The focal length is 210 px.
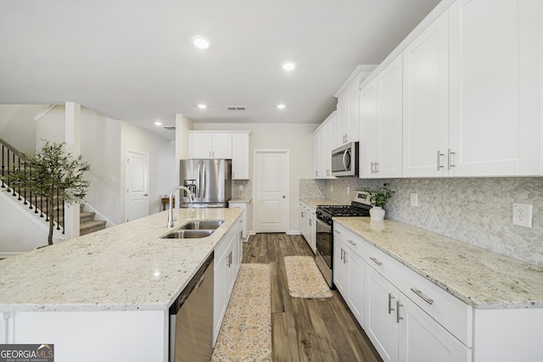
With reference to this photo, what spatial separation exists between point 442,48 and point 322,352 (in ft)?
7.31

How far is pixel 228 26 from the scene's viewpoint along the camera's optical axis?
6.04 ft

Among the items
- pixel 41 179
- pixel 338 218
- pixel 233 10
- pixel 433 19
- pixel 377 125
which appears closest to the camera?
pixel 433 19

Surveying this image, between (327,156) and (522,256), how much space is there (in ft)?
9.10

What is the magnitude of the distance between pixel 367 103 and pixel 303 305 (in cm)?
222

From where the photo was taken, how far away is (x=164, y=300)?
0.76m

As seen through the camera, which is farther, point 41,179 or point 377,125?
point 41,179

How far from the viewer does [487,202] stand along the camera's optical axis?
1.33m

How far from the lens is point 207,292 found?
132cm

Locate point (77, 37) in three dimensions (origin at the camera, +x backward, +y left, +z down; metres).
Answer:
(-2.02, 1.84, -1.36)

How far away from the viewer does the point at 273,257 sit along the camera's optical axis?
11.7 ft

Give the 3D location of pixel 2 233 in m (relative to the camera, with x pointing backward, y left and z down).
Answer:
(-3.71, 4.70, 0.92)

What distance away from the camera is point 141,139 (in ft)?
19.2

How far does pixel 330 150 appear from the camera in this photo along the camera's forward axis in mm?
3576

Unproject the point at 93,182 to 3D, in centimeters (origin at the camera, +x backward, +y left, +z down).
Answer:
(-501, 419, 4)

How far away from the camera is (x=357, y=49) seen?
2164 millimetres

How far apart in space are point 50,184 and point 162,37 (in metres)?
3.20

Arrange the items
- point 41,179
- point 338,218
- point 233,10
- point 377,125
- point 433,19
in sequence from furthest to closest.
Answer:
point 41,179 > point 338,218 > point 377,125 > point 233,10 > point 433,19

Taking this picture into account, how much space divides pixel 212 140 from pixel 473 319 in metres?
4.45

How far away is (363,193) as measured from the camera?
2.88m

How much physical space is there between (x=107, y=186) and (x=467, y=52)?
20.9 feet

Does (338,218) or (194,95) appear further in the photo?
(194,95)

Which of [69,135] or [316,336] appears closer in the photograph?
[316,336]
